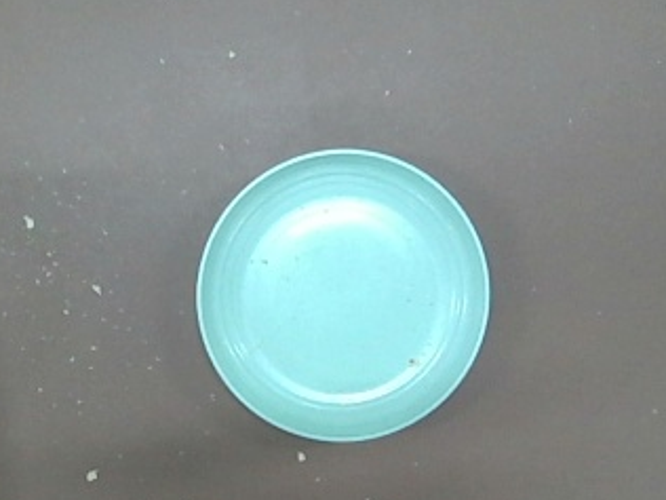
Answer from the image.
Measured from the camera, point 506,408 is 23.2 inches away.
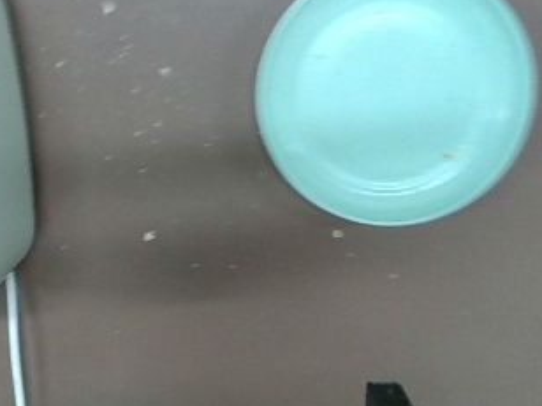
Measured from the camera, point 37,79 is 20.4 inches away.
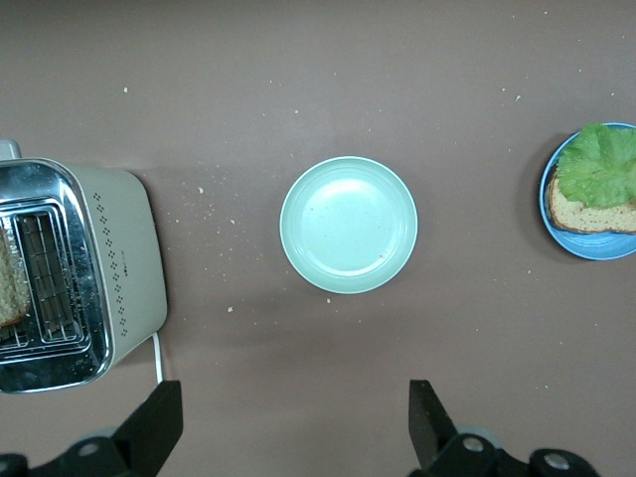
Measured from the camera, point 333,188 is 22.3 inches away.
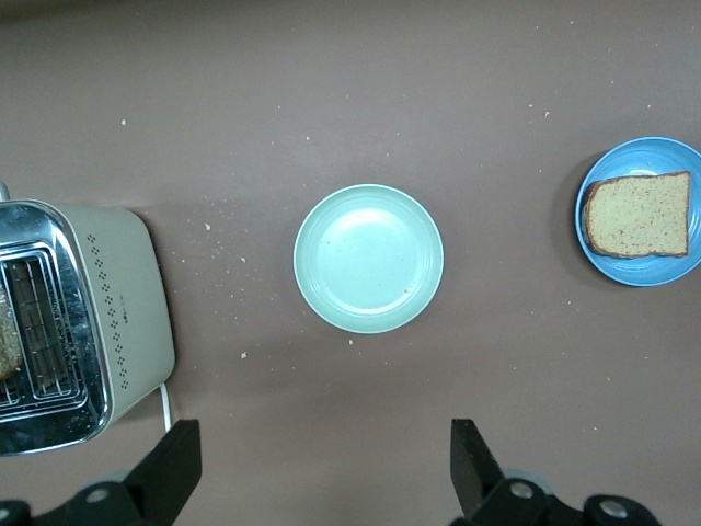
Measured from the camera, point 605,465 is 24.4 inches away.
